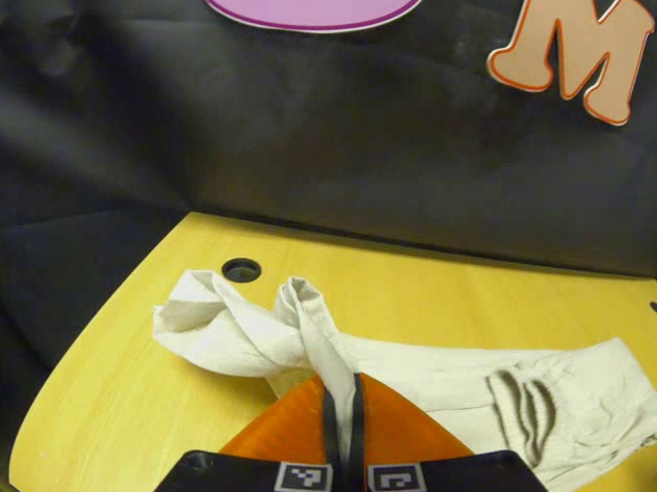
Query: pixel (392, 362) further from lens than pixel (285, 167)
Return JSON.
Result: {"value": false}
Query: Is it the case that pixel (576, 301) is closer to the camera than pixel (324, 64)? Return JSON.
Result: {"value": false}
Query: Depth of pixel (304, 96) from the viewer, in metres? Return JSON.
Result: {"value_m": 0.358}
Query: Measure the straight-line distance from pixel (304, 96) to pixel (412, 373). Measure in metres. Return JSON.
Result: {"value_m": 0.369}
Query: What distance is pixel (412, 373) from the camera at, in metres? Return JSON.
Result: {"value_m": 0.302}
Query: Distance of pixel (241, 3) from the lens, in metres? Return JSON.
Result: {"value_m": 0.266}
Query: I need the actual distance from pixel (241, 3) to pixel (576, 301), not the on-screen one. Measure in metres. Return JSON.
Result: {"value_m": 0.702}
